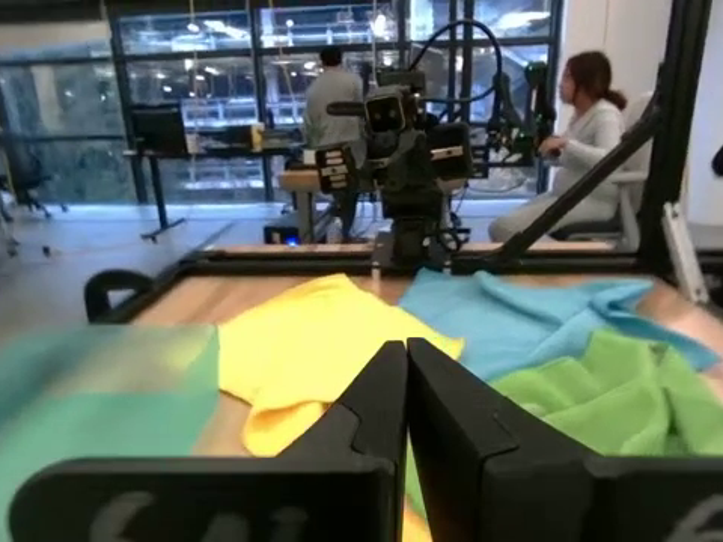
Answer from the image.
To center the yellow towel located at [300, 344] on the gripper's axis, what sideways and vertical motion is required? left by 7.1cm, down by 19.0cm
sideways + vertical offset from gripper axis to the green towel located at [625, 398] right by 19.1cm, down by 15.5cm
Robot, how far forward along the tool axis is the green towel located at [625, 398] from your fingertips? 21.4cm
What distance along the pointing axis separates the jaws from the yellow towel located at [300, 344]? 36.8cm
